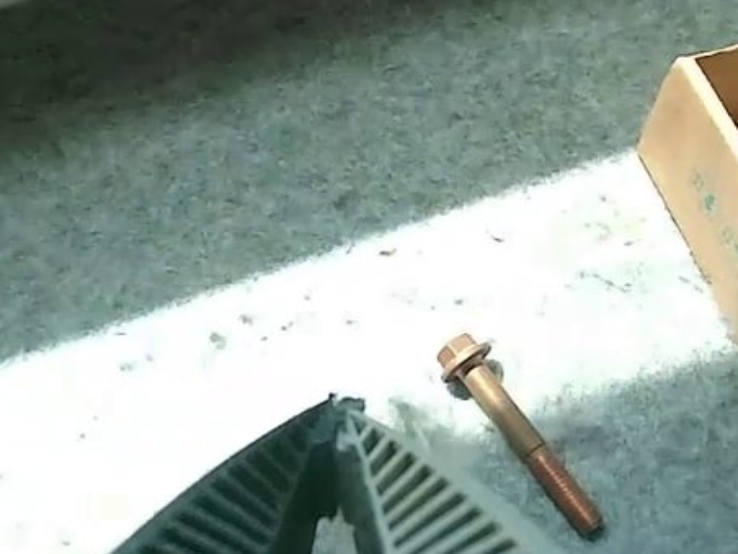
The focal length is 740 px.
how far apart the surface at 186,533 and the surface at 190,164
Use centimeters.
24 cm
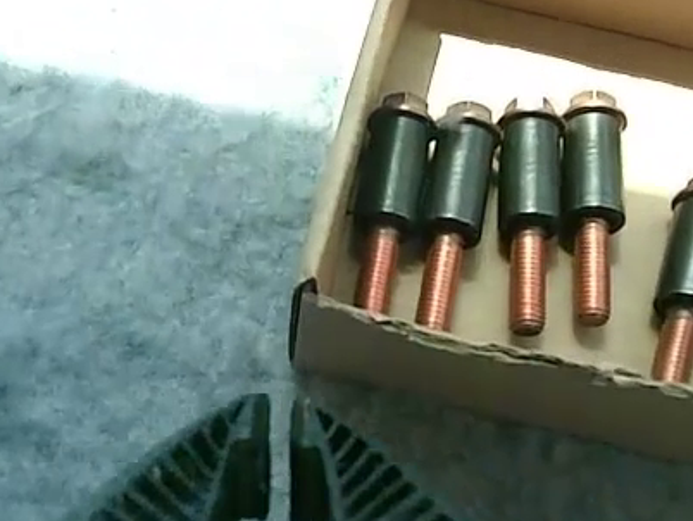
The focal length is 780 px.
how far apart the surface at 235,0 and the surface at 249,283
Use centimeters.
11 cm
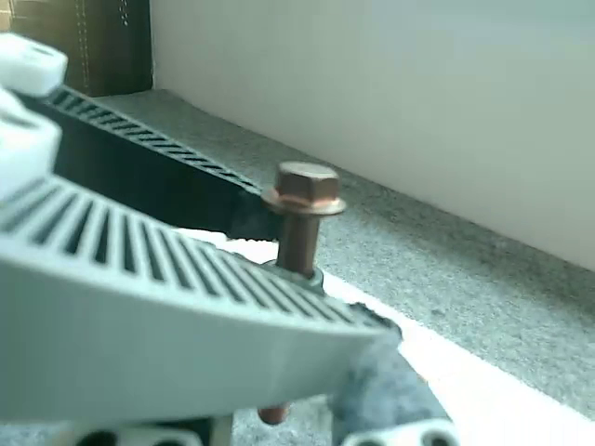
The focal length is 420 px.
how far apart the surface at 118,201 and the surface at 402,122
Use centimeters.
42 cm
